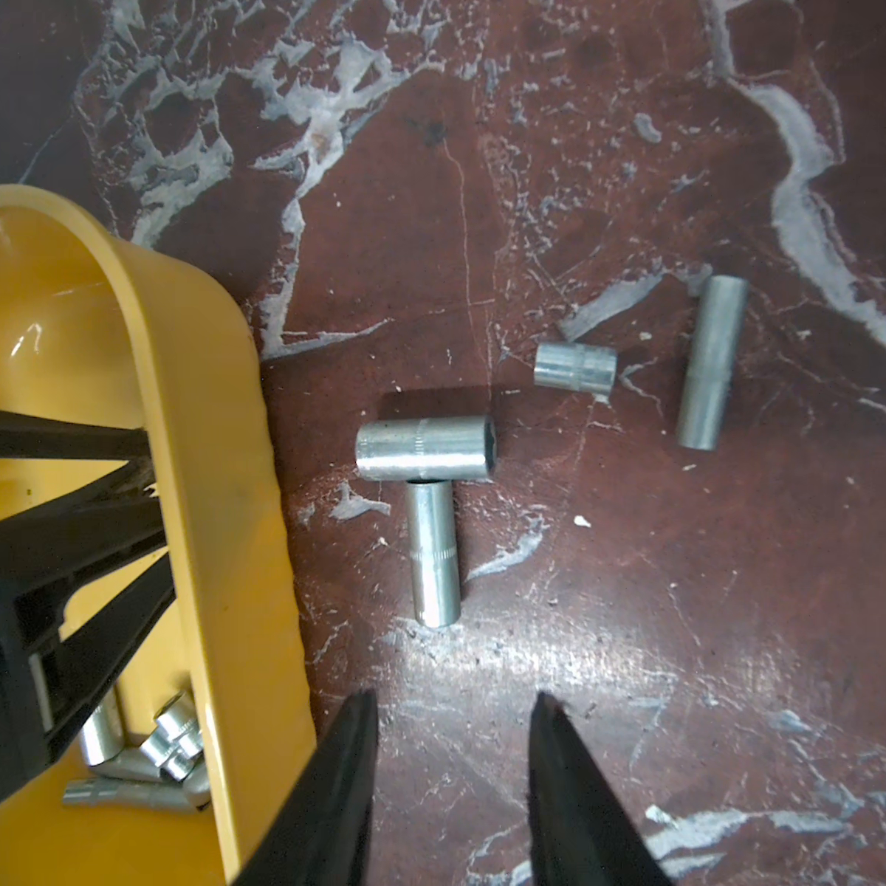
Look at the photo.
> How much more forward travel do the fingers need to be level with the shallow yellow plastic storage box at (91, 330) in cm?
Roughly 15.2cm
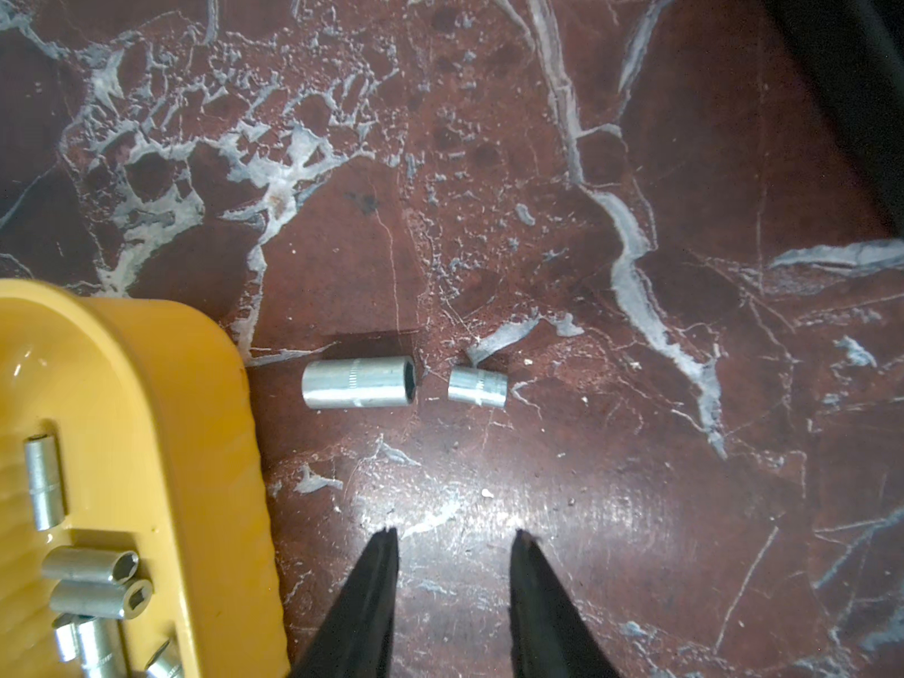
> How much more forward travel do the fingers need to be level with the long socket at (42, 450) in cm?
Roughly 9.1cm
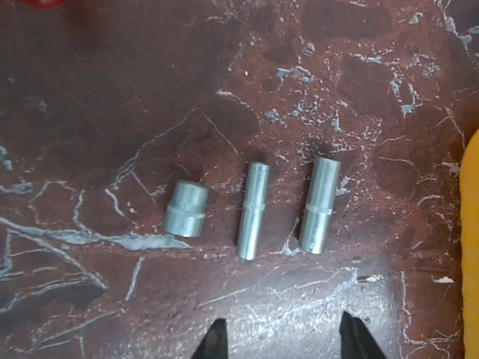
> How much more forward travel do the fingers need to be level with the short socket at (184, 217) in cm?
Roughly 5.7cm
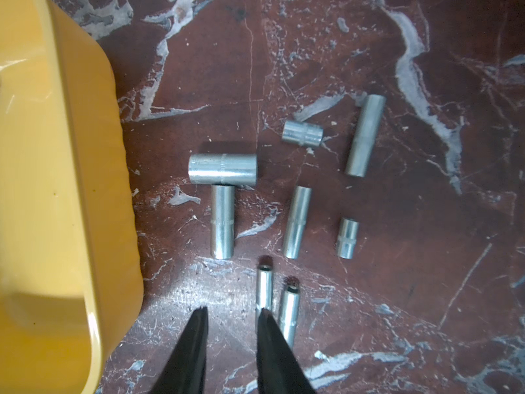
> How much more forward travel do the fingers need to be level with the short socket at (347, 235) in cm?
Roughly 5.7cm
